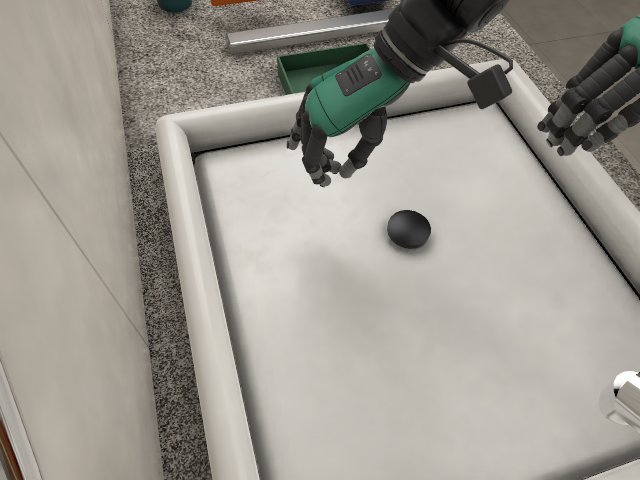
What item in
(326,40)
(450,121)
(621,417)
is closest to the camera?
(621,417)

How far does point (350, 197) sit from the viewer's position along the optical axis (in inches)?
25.87

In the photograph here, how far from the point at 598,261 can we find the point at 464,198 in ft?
0.608

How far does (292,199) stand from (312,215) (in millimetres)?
38

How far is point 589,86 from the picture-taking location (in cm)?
39.4

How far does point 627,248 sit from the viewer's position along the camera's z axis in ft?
1.977

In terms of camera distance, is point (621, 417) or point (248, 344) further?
point (248, 344)

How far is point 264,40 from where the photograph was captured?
2.770ft

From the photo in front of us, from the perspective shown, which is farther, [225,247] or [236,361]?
[225,247]

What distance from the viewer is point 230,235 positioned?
2.016 feet

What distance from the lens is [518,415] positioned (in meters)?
0.505

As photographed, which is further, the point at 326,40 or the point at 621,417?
the point at 326,40

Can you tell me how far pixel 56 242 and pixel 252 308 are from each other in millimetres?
269

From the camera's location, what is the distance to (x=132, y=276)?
54.4 centimetres

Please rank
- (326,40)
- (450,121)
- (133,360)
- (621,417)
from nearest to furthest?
1. (621,417)
2. (133,360)
3. (450,121)
4. (326,40)

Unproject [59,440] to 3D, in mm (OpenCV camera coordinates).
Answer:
(-139, 107, 256)

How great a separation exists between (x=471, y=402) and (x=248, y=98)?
0.565 m

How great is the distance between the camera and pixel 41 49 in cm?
39.0

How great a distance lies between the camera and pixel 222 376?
0.471m

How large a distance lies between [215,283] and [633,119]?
424mm

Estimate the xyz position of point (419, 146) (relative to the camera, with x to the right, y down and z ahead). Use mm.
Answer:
(148, -139, 716)

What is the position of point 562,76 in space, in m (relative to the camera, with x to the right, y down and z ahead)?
(1.161, -0.783, 2.300)

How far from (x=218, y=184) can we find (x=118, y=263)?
0.685 feet
